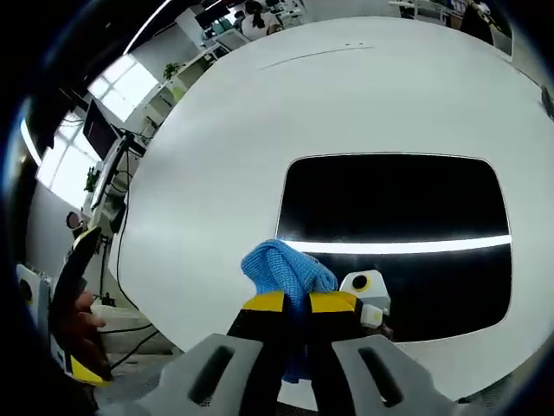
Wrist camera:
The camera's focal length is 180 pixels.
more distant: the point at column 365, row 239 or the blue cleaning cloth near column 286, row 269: point at column 365, row 239
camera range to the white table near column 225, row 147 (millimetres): 249
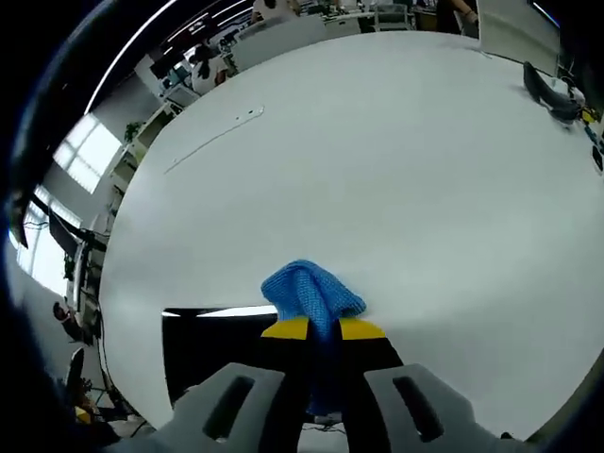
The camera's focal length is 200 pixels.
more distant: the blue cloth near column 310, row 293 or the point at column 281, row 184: point at column 281, row 184
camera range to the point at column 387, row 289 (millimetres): 131
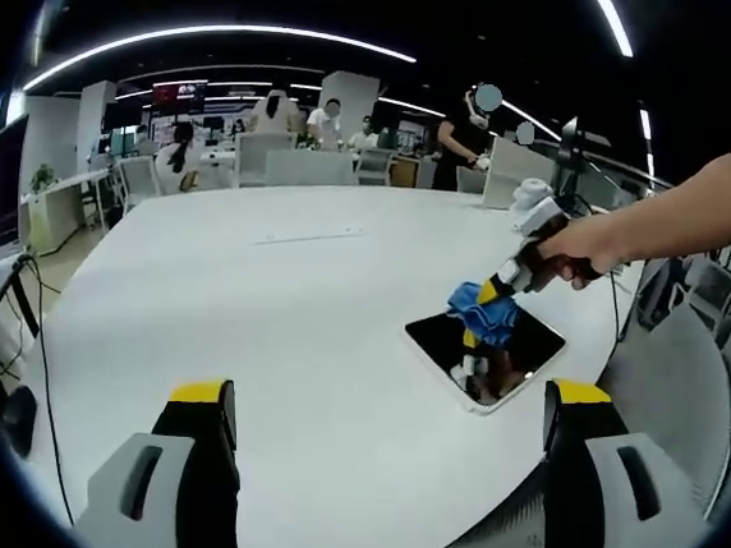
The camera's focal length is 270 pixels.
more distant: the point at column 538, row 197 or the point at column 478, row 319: point at column 478, row 319
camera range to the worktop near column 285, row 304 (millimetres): 394
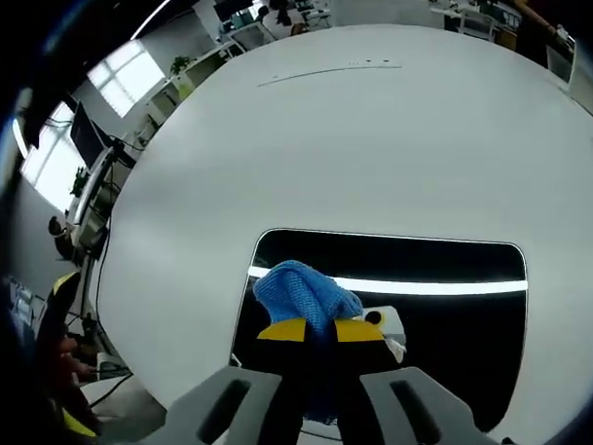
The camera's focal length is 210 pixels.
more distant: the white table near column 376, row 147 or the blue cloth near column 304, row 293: white table
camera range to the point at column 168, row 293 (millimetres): 195
